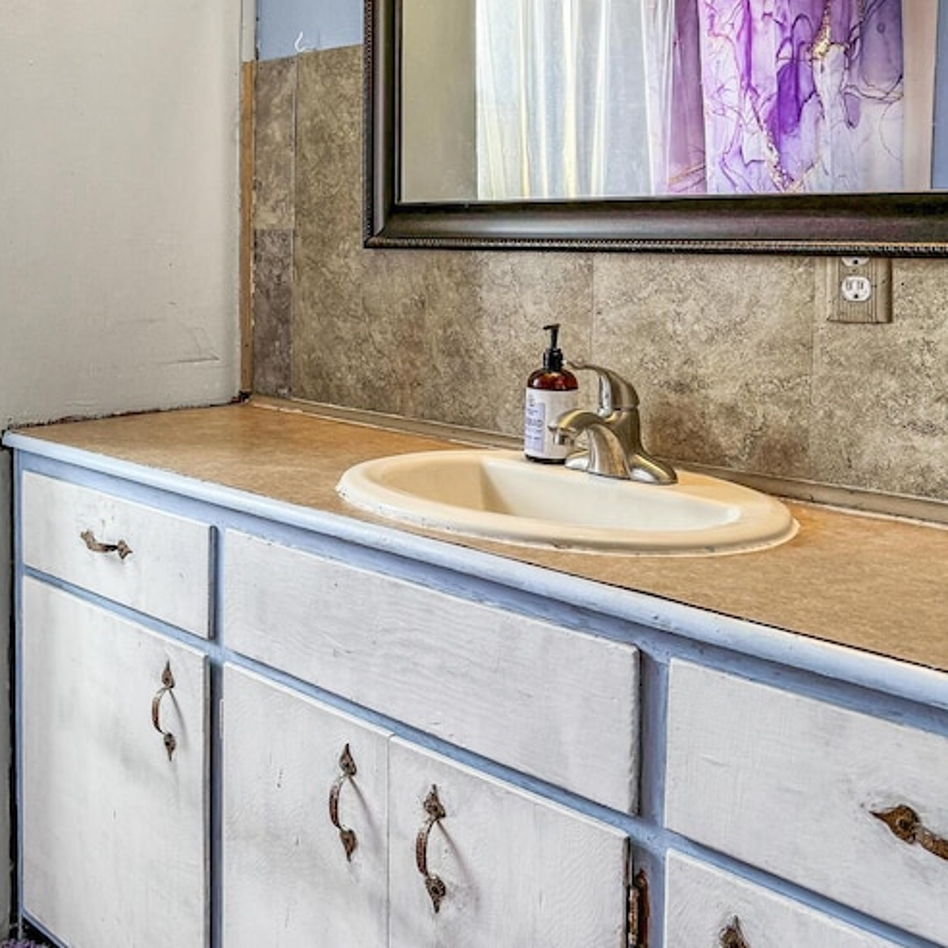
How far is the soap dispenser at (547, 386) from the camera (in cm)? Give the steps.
Opposite edges: (557, 324), (545, 464)
True size: about 18.5 cm
Size in pixels = sqrt((557 - 545)^2 + (464 - 324)^2) = 141 px
Focal length: about 1250 px
Distance from the camera = focal length * true size / size in pixels = 1250 * 18.5 / 141 = 164.0 cm
